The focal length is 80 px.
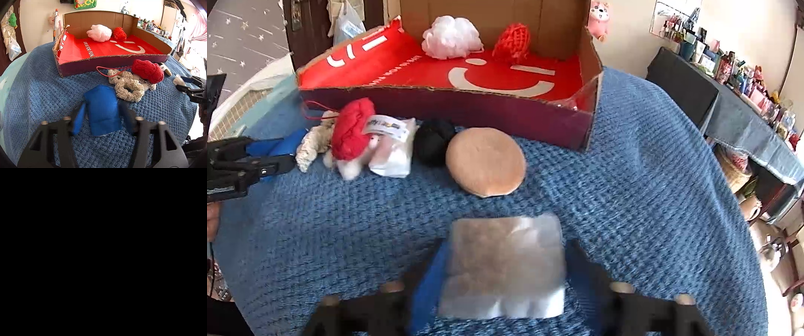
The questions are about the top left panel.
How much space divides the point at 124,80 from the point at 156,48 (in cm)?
26.4

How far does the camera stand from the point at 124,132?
91mm

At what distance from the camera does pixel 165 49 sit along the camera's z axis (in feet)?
0.720

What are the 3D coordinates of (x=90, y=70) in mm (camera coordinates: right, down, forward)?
(-24, -24, 162)

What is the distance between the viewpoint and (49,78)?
0.144 metres

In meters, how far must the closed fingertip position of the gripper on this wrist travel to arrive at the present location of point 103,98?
0.034

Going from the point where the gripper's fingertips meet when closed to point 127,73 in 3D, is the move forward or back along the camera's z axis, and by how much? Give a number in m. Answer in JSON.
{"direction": "forward", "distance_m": 0.022}

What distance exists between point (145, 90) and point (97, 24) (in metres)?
0.339

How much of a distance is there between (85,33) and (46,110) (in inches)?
13.57

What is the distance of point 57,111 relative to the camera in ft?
0.336

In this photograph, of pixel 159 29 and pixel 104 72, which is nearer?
pixel 104 72

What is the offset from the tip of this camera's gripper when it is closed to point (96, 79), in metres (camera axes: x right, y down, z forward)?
(-0.013, -0.041, 0.024)

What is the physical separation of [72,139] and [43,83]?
125 mm

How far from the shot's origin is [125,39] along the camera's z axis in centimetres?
31.6

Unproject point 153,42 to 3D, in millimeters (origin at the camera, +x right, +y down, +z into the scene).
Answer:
(220, -175, 263)

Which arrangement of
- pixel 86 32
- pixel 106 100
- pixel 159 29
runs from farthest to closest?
pixel 159 29 > pixel 86 32 > pixel 106 100

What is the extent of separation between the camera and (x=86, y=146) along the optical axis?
0.244ft

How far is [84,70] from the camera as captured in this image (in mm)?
154

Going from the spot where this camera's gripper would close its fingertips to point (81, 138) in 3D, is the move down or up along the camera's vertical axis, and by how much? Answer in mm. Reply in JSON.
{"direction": "down", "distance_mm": 38}

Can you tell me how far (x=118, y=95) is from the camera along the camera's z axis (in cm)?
12.6

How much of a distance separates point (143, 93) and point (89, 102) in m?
0.086

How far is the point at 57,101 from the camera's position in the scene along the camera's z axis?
0.113 m

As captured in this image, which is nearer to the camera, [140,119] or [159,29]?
[140,119]

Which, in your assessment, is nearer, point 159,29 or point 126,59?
point 126,59

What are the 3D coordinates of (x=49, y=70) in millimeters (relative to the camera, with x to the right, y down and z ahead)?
(-132, -31, 163)

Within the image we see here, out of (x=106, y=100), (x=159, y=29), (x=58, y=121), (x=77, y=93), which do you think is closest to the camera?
(x=58, y=121)

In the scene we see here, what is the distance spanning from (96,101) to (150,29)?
173.9cm
